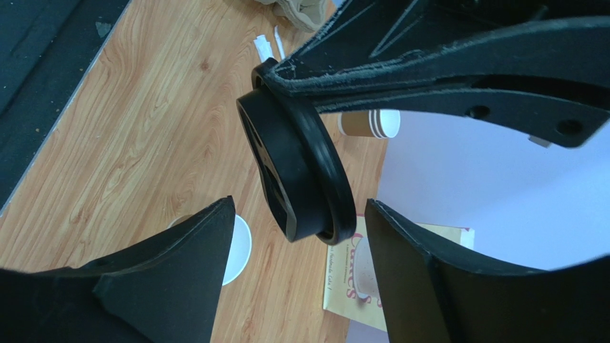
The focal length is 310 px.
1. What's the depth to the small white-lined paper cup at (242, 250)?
393 millimeters.
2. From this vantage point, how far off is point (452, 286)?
65 millimeters.
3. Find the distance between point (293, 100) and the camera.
112 millimeters.
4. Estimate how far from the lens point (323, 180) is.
112 millimeters.
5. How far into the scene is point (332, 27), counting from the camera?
119 millimeters.
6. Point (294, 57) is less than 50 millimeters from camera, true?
No.
